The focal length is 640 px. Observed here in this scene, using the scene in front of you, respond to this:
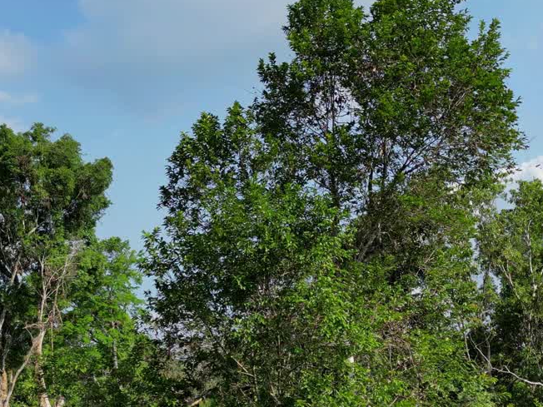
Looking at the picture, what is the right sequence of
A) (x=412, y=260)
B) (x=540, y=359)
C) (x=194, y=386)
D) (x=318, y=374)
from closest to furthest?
(x=318, y=374)
(x=194, y=386)
(x=412, y=260)
(x=540, y=359)

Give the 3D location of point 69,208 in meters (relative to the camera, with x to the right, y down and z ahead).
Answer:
(-6.10, 0.16, 20.01)

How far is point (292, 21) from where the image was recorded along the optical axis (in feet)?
41.7

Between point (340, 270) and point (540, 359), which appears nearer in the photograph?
point (340, 270)

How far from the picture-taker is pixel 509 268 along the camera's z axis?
59.7ft

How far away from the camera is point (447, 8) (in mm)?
12010

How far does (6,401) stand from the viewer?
18.5 meters

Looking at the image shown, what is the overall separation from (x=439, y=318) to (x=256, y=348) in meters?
4.80

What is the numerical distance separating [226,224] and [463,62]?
535 cm

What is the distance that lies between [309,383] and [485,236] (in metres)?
10.8

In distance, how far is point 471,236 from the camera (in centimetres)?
1370

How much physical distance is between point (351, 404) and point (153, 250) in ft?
12.8

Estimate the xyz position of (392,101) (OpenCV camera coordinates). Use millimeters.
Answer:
(2044, -1709, 10719)

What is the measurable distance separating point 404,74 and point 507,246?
8.45 m

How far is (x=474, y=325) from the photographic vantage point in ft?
54.5

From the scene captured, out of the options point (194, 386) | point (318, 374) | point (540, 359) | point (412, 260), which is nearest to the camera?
point (318, 374)

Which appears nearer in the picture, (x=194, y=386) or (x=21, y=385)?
(x=194, y=386)

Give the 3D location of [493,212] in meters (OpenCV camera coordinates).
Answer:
(6.38, 0.26, 18.04)

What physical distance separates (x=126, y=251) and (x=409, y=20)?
39.6 ft

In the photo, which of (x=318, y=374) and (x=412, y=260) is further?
(x=412, y=260)

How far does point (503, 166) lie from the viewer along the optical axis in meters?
12.0

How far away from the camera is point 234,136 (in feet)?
36.2

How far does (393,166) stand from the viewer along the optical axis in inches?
467
